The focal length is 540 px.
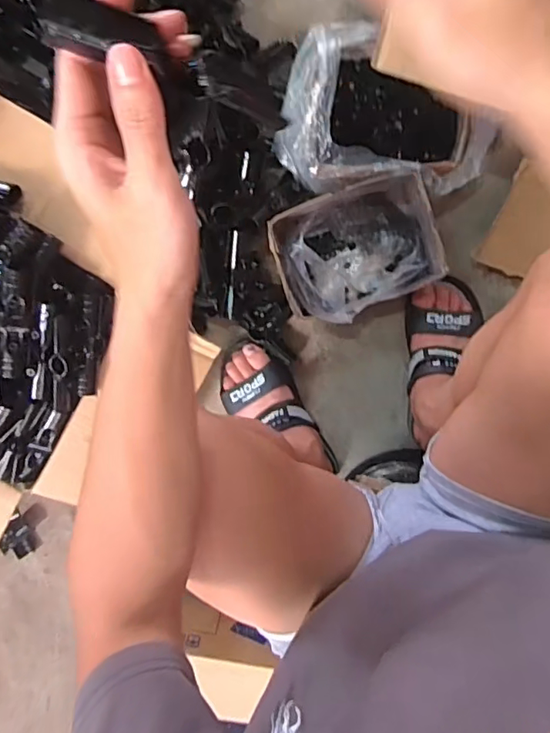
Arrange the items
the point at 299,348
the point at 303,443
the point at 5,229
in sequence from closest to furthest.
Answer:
1. the point at 5,229
2. the point at 303,443
3. the point at 299,348

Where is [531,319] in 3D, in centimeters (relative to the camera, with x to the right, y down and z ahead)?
(19.0, -3.5, 39.8)

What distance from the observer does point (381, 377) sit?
2.660ft

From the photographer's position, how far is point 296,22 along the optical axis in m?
0.73

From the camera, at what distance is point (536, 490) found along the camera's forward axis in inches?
17.84

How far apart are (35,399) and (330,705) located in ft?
1.73

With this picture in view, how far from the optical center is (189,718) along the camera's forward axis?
311 mm

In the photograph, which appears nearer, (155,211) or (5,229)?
(155,211)

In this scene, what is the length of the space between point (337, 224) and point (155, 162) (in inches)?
20.00

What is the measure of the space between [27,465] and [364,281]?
1.742ft

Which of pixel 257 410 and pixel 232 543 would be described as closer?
pixel 232 543

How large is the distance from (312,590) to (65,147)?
0.39 meters

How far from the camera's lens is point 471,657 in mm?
312

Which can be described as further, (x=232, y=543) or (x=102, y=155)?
(x=232, y=543)

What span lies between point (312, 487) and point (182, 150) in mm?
415

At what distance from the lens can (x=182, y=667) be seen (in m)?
0.34

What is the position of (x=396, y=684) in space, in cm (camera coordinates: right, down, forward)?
(7.1, 18.6, 31.3)

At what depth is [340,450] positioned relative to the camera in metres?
0.83

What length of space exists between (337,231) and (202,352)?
24.8cm

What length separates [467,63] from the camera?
0.896 ft

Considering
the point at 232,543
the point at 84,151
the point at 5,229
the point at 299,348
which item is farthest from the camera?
the point at 299,348

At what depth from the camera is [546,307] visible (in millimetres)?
385

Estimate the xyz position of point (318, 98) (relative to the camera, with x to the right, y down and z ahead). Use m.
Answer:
(0.051, -0.314, 0.631)
